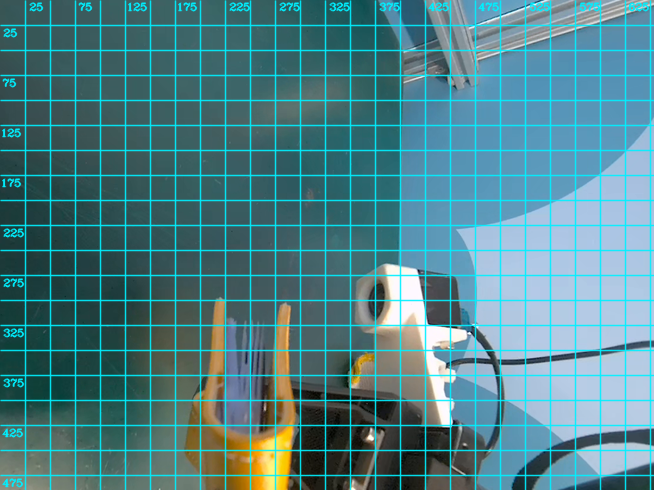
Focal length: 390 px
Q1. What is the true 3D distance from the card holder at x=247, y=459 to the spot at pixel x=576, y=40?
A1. Close to 74.7 centimeters.

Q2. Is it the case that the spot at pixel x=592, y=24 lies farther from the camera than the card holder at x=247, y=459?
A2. yes

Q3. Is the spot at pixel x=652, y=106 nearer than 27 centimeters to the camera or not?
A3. no

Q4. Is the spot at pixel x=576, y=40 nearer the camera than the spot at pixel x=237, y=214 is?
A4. no

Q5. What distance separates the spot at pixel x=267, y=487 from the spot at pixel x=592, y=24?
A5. Straight line: 75.5 centimeters.

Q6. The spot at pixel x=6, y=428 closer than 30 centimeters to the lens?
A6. yes

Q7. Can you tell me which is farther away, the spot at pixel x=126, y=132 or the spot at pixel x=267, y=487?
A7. I'd go with the spot at pixel x=126, y=132.

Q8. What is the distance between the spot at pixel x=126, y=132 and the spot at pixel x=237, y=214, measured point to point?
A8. ~10.2 centimeters

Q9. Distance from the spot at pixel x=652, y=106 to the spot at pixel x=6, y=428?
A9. Around 75.0 centimeters, point to point.

